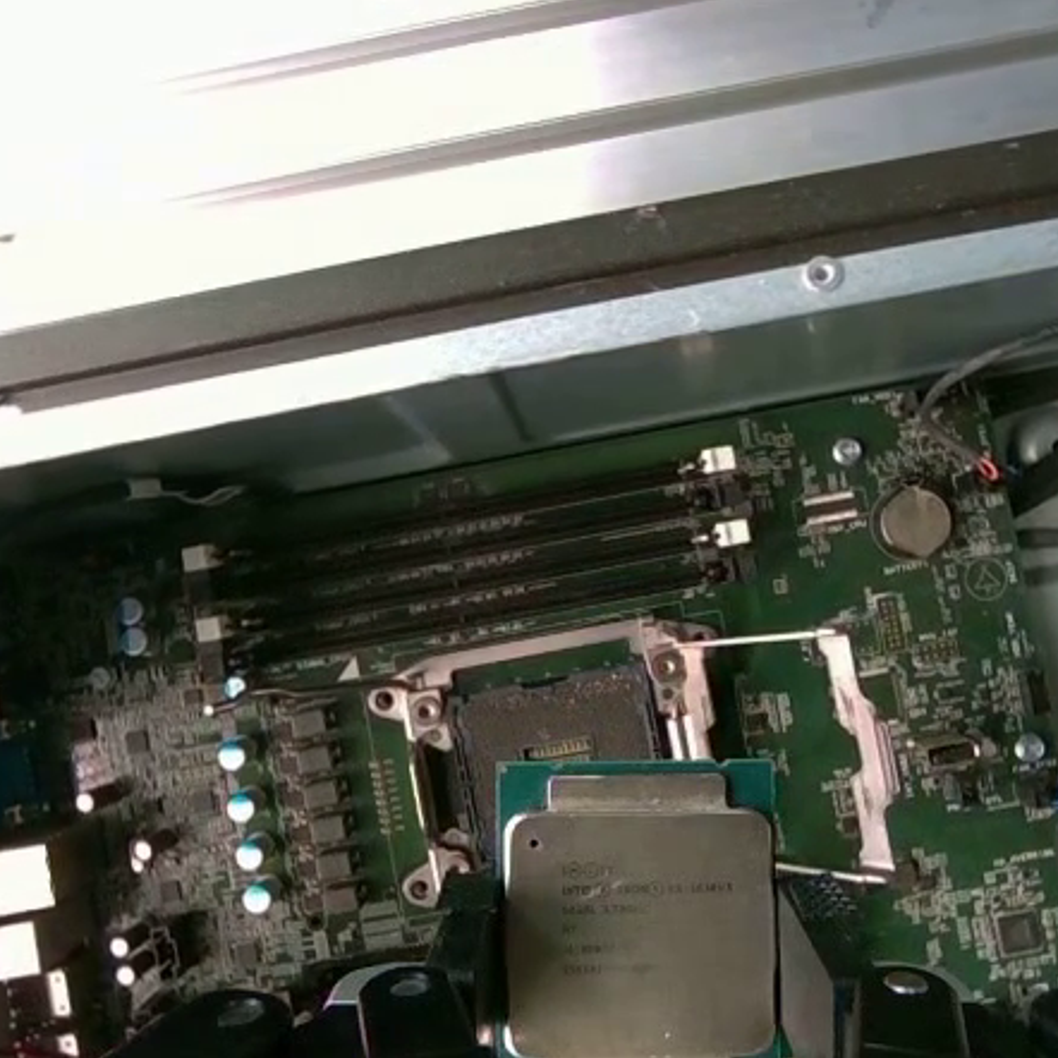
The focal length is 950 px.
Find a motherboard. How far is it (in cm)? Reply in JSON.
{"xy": [281, 688], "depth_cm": 27.8}
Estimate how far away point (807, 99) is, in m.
0.29
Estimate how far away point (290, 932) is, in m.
0.28
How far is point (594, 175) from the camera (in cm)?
29.5
